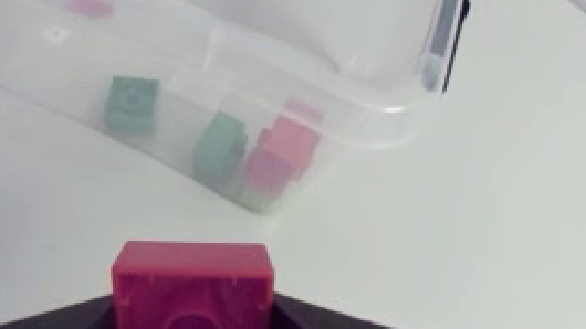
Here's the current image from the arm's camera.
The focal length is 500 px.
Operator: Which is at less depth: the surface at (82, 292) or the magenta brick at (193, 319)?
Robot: the magenta brick at (193, 319)
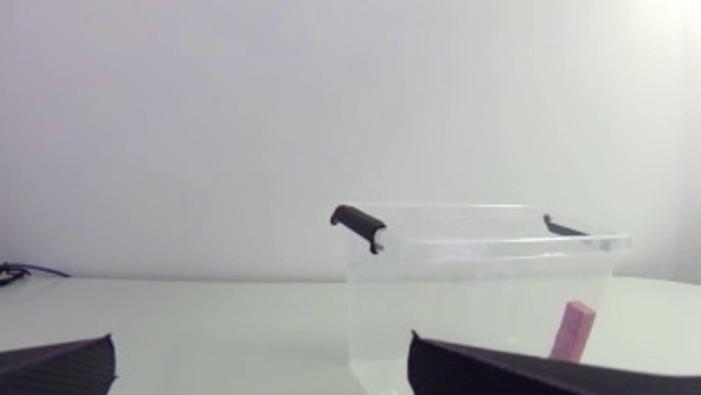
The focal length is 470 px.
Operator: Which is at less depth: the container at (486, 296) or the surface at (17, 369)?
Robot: the surface at (17, 369)
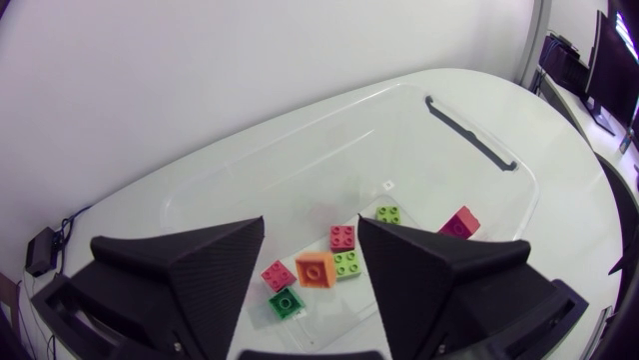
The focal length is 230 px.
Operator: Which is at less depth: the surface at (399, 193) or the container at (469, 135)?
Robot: the container at (469, 135)
